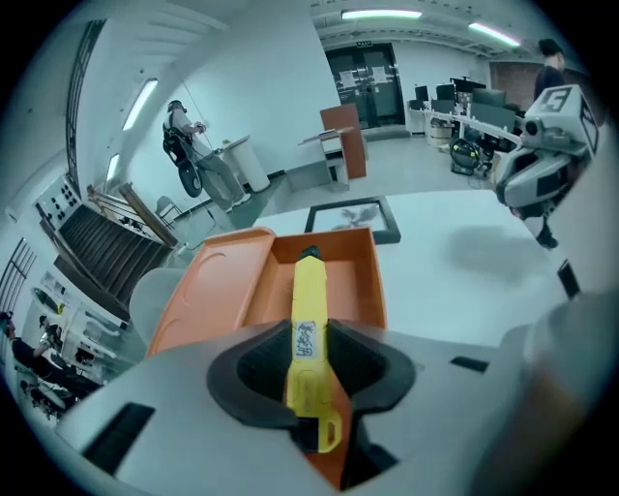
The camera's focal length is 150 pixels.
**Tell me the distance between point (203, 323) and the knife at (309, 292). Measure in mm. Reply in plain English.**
A straight line from point (203, 323) to the knife at (309, 292) would be 118 mm long.

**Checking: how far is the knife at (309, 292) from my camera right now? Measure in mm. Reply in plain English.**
The knife at (309, 292) is at a depth of 116 mm.

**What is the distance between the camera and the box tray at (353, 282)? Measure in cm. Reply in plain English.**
In camera coordinates, the box tray at (353, 282) has a depth of 17.8 cm.

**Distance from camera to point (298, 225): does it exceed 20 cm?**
yep

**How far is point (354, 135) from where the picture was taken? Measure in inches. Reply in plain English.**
Looking through the camera, point (354, 135) is about 62.7 in away.

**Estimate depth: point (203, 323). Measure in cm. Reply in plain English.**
Seen from the camera, point (203, 323) lies at a depth of 12.3 cm.

